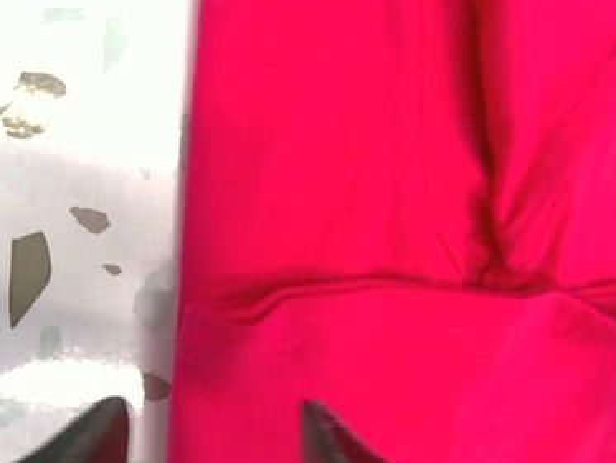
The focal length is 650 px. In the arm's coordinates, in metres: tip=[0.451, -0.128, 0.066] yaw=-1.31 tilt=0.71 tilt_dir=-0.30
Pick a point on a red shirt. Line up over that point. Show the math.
Red shirt: pixel (421, 151)
Going straight down, the gripper lands at: (145, 343)
Error right in the picture ≈ 0.094 m
Error up in the picture ≈ 0.057 m
Picture right, in the arm's axes = (cos(yaw), sin(yaw)) = (cos(-1.31), sin(-1.31)) = (0.258, -0.966)
Picture up, in the arm's axes = (-sin(yaw), cos(yaw)) = (0.966, 0.258)
Move = error right × picture right + error up × picture up = 0.094 × (0.258, -0.966) + 0.057 × (0.966, 0.258) = (0.079, -0.076) m
New position = tip + move = (0.451, -0.128) + (0.079, -0.076) = (0.530, -0.204) m
Length of the move = √(0.079² + (-0.076)²) = 0.110 m
Lined up before the move (within 0.02 m)? 0.110 ≥ 0.02, so no
